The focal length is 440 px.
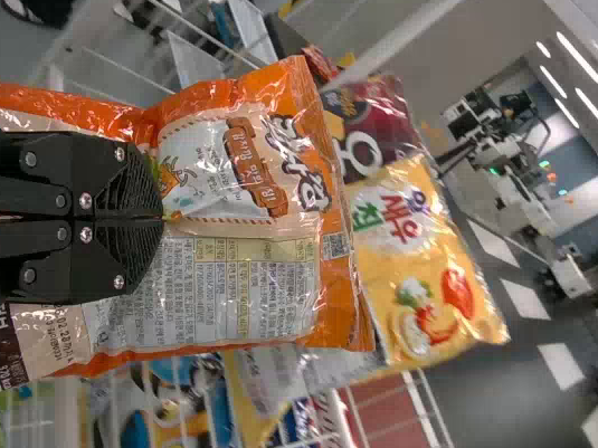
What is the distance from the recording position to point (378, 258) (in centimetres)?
35.4

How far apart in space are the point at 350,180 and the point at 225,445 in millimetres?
271

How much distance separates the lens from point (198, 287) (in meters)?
0.178

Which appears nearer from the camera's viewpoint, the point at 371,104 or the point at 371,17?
the point at 371,104

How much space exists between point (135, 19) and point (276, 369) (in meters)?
2.543

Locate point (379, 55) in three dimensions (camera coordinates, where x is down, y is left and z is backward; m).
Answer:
(-0.186, -0.089, -0.478)

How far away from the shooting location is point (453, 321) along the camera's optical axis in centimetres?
35.0

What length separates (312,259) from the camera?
0.197m

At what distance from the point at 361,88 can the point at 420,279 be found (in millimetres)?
233

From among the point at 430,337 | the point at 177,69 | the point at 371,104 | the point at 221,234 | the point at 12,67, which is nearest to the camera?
the point at 221,234

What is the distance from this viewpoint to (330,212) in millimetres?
205

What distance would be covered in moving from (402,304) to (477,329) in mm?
72

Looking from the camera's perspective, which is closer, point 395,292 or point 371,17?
point 395,292

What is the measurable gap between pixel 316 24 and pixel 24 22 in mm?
1205

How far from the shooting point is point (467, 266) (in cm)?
37.7

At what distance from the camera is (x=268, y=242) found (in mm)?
188

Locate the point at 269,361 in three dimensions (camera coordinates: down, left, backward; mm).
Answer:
(101, 21, -325)

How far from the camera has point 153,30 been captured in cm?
244.7

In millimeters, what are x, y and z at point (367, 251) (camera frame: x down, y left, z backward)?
(22, -55, -355)

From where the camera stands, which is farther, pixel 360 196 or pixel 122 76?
pixel 122 76

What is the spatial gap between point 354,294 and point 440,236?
19.7 centimetres

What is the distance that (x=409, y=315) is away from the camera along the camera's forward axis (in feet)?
1.125

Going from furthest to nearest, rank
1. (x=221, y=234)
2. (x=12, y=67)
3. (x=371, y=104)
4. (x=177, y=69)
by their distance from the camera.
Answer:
(x=177, y=69)
(x=12, y=67)
(x=371, y=104)
(x=221, y=234)
